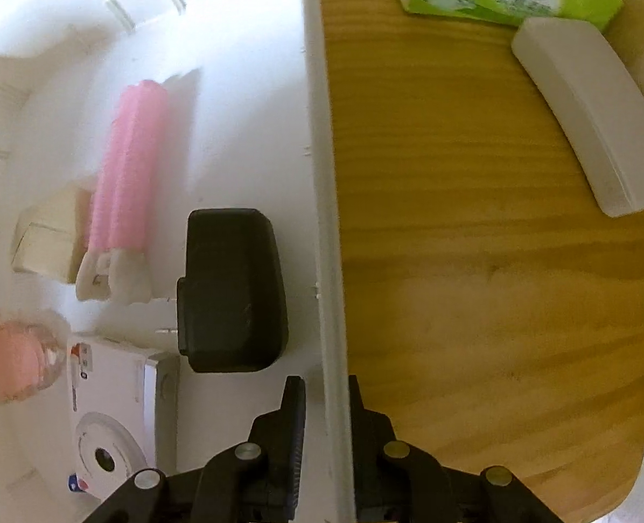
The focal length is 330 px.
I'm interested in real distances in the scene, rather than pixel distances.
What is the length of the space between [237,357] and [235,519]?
5.6 centimetres

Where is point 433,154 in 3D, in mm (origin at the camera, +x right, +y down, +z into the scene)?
(48, -47, 135)

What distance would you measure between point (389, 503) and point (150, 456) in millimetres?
97

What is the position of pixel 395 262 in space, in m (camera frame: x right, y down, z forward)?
(0.029, 0.000, 0.132)

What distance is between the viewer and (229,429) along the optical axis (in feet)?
0.398

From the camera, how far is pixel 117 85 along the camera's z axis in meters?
0.152

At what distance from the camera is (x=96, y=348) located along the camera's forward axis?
0.364 feet

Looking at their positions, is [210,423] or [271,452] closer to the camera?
[271,452]

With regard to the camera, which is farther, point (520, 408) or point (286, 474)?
point (520, 408)

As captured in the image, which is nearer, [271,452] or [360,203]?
[271,452]

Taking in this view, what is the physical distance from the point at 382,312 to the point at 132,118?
0.457 feet

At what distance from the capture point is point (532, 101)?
13.3 centimetres

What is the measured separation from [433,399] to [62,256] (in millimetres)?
176

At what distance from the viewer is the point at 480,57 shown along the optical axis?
0.451 ft

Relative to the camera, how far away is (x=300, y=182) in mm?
134

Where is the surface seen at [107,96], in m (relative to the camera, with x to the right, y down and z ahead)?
(-0.126, -0.102, 0.151)

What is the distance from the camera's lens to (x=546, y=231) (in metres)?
0.127

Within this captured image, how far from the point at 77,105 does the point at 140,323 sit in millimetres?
153

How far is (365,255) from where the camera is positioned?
0.133 meters

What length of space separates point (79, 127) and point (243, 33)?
110 mm

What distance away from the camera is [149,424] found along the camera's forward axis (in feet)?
0.340
